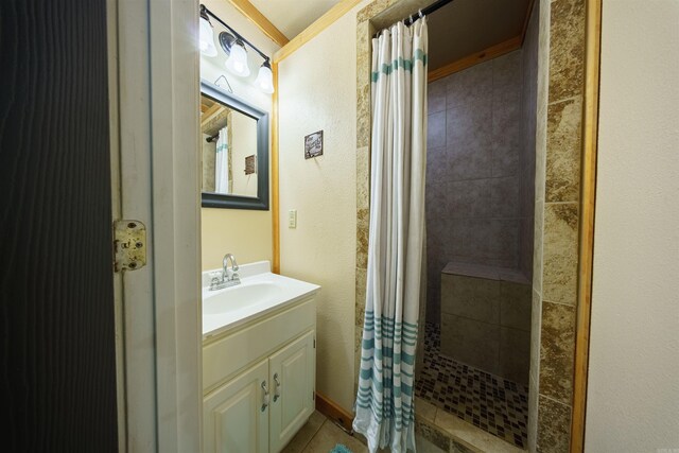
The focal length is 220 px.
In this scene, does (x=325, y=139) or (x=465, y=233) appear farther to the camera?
(x=465, y=233)

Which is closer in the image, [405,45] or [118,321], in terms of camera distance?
[118,321]

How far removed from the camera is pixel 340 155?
1.20 meters

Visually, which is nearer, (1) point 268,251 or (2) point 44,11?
(2) point 44,11

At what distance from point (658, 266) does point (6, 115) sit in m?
1.00

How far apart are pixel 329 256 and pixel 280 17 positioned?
1515 millimetres

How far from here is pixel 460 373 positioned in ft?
4.93

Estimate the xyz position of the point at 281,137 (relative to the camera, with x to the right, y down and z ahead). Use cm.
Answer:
(-38, -59, 146)

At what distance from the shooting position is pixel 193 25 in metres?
0.41

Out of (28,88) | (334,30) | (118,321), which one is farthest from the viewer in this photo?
(334,30)

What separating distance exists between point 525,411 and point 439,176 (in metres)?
1.72

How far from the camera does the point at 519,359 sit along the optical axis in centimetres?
141

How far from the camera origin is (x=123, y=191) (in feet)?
1.14

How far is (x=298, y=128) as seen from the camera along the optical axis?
1.38 meters

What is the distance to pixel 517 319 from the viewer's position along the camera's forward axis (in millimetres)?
1426

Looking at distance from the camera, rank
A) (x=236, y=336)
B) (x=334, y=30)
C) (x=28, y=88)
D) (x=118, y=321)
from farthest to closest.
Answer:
(x=334, y=30), (x=236, y=336), (x=118, y=321), (x=28, y=88)

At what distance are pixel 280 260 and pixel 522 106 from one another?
215 centimetres

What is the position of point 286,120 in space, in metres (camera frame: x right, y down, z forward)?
(-0.34, -0.69, 1.43)

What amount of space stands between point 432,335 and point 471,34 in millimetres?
2415

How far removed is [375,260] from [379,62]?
929 millimetres

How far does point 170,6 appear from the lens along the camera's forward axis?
38cm

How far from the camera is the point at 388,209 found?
40.0 inches

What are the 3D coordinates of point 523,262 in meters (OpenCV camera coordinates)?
(1.34, 0.26, 1.61)
